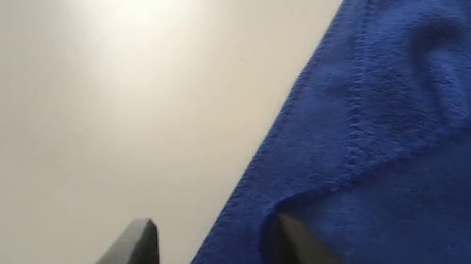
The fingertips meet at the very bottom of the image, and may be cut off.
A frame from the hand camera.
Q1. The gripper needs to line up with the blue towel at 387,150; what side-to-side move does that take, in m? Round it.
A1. right by 0.07 meters

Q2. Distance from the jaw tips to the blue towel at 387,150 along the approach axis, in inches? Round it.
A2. ~3 inches

